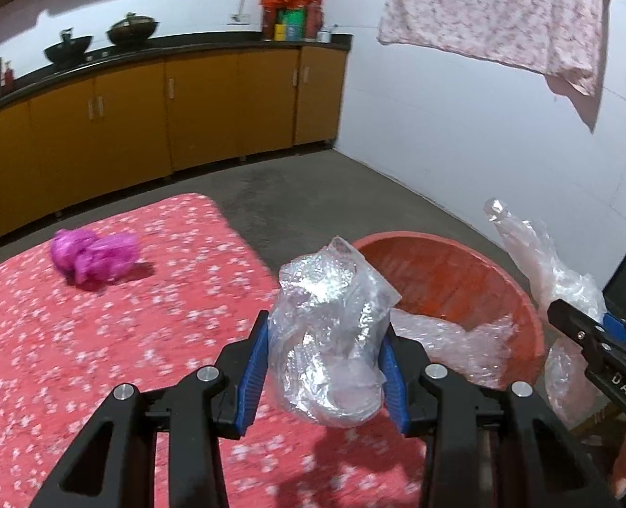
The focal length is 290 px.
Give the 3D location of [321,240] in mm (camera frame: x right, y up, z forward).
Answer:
(33, 55, 1187)

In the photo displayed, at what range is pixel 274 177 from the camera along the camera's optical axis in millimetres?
1594

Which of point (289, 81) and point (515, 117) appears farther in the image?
point (289, 81)

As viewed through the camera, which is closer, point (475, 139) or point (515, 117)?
point (515, 117)

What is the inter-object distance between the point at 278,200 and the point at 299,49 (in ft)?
3.060

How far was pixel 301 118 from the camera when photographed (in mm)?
1707

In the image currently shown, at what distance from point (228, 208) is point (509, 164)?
1.313 m

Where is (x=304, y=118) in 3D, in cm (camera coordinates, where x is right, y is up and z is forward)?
(-6.0, 85.5, 171.6)

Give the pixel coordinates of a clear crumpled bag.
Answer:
[326,338]

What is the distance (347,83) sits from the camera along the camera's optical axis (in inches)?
65.98

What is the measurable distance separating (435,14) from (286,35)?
94.8 centimetres

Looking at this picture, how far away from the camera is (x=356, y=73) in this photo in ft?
5.209

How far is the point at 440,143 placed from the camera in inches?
51.83

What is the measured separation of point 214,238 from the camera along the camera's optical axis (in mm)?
353

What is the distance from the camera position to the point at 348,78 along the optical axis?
5.426 ft

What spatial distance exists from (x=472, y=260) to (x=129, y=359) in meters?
0.433

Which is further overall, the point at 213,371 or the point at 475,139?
the point at 475,139

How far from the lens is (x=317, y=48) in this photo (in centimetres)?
144.6
